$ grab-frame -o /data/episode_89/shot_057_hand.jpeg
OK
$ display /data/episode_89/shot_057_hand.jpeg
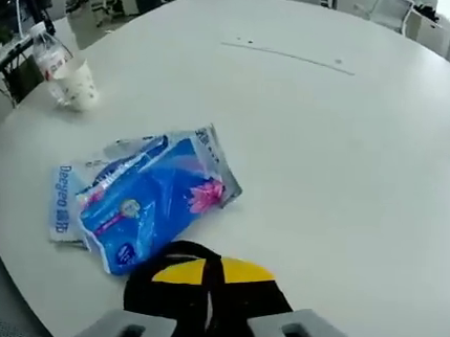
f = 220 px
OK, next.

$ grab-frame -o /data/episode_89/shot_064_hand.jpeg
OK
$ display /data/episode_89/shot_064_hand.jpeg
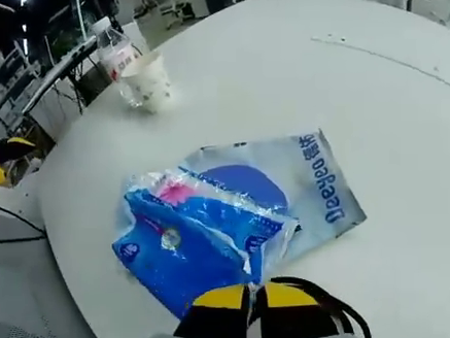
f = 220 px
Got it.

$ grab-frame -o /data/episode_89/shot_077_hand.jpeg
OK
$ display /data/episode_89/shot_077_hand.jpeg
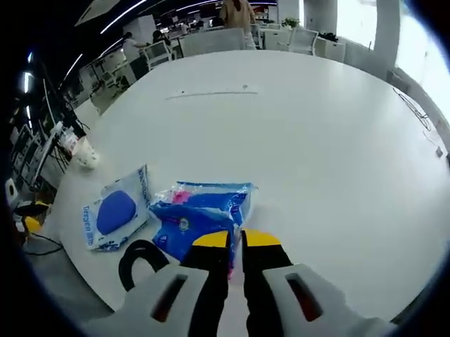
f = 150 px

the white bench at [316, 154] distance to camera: 9.0in
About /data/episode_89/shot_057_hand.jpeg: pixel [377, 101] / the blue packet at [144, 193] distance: 15.4in
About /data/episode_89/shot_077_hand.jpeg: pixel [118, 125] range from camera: 15.1in
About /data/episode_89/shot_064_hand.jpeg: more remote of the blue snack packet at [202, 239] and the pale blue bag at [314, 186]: the pale blue bag
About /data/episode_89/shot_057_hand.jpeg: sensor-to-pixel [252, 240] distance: 7.7in
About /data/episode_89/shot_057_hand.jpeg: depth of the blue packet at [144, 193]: 7.6in
